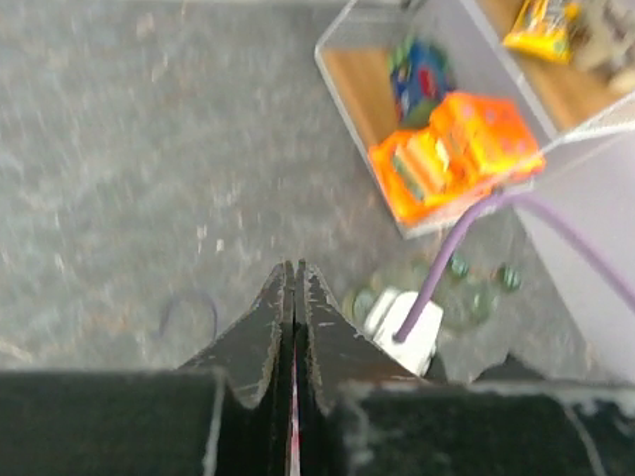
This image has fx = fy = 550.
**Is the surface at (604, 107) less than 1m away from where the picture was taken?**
Yes.

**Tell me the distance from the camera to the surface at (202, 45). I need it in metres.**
0.694

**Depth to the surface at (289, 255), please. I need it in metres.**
0.633

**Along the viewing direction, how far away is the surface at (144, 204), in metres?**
0.571

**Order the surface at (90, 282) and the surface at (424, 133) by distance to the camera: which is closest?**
surface at (90, 282)

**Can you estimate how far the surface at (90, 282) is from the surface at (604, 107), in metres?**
0.567

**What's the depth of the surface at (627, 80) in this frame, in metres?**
0.612

